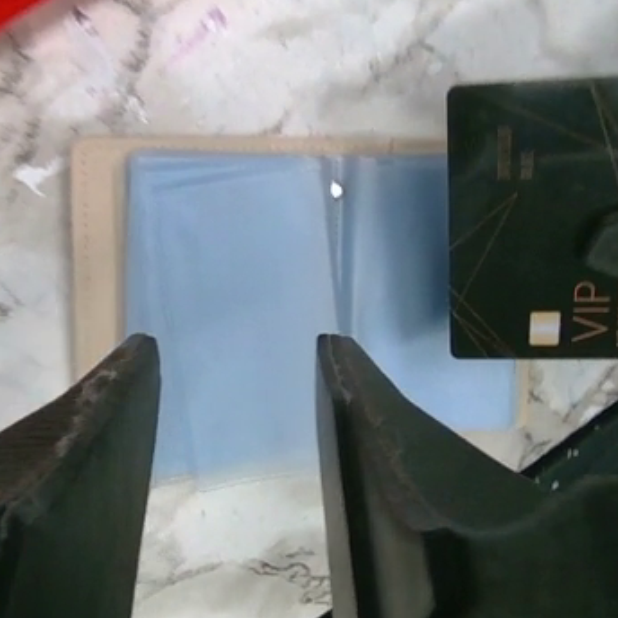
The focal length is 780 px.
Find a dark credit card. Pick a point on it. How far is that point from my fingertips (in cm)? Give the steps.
Where the fingertips would meet: at (241, 352), depth ≈ 14.9 cm
Dark credit card: at (548, 141), depth ≈ 20.6 cm
Forward = object depth − fingertip depth = 20.6 − 14.9 = 5.7 cm
Right of the fingertips ≈ 7.9 cm
Down from the fingertips ≈ -4.9 cm
Total distance = √(forward² + right² + down²) = √(5.7² + 7.9² + (-4.9)²) = 10.9 cm
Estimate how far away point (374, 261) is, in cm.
25.0
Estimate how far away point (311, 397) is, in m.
0.24
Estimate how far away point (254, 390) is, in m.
0.24
